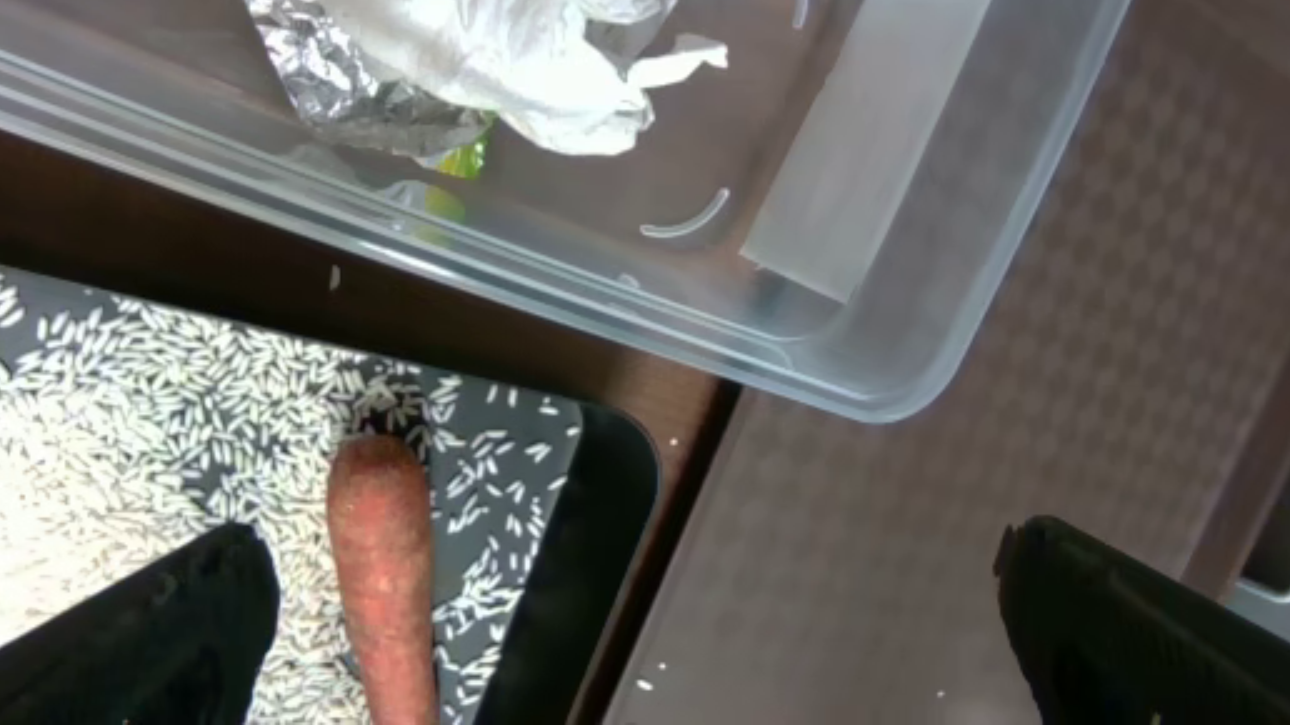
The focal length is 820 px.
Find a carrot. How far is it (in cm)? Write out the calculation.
Pixel: (378, 496)
Edges: (341, 582), (431, 578)
Apparent size = sqrt((431 - 341)^2 + (582 - 578)^2) = 90 px
Actual size: about 2.4 cm
Distance = focal length * actual size / apparent size = 820 * 2.4 / 90 = 21.9 cm
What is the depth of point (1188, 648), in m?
0.063
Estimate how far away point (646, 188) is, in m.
0.249
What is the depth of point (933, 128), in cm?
20.1
